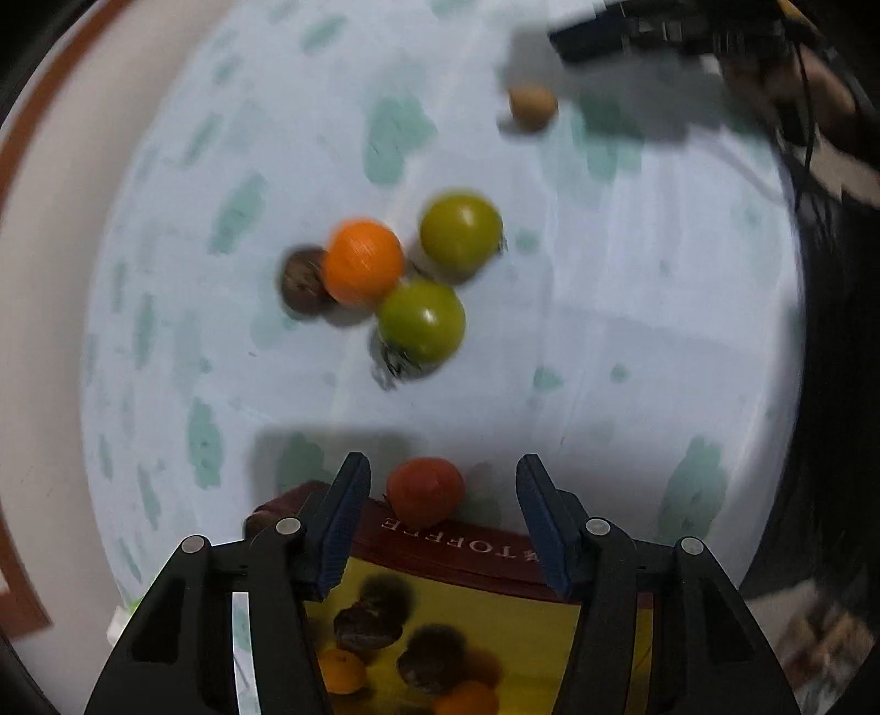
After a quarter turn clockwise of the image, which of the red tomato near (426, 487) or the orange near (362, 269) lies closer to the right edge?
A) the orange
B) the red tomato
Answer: A) the orange
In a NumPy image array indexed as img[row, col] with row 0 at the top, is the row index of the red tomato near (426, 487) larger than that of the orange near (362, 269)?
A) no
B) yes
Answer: B) yes
